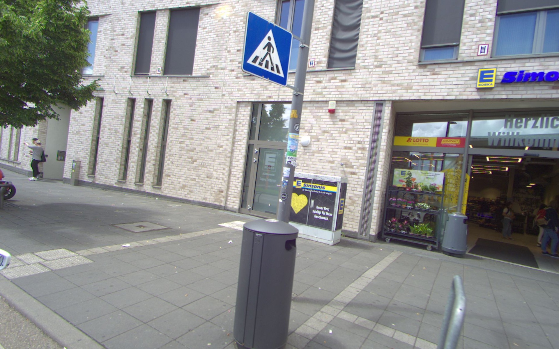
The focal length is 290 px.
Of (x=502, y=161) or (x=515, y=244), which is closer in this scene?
(x=515, y=244)

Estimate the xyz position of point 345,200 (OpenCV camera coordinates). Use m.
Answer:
(1.57, 0.42, 7.01)

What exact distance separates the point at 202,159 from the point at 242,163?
1632 millimetres

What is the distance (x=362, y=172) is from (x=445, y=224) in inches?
105

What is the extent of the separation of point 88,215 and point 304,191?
17.5ft

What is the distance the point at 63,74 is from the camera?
7609 mm

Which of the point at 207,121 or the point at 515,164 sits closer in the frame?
the point at 207,121

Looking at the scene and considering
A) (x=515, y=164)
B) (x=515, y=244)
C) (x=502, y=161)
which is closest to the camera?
(x=515, y=244)

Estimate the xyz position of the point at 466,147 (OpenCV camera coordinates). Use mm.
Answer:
(4836, -865, 7474)

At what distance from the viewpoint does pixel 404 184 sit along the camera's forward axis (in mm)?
8071

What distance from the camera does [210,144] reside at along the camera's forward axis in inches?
400

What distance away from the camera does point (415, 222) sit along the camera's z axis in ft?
27.9

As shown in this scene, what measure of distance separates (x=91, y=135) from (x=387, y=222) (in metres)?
12.1

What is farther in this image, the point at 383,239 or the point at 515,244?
the point at 515,244

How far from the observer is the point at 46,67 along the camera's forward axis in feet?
22.3

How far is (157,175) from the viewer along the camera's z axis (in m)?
11.1

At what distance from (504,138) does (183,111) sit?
9878 mm

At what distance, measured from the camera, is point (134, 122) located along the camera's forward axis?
1138cm

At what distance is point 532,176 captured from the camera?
52.7 feet

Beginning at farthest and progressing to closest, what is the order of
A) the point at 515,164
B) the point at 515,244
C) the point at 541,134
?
1. the point at 515,164
2. the point at 515,244
3. the point at 541,134

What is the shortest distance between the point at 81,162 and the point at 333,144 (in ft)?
35.7

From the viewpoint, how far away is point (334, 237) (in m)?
6.61

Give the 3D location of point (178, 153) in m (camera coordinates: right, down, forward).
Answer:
(-3.79, -1.04, 10.64)
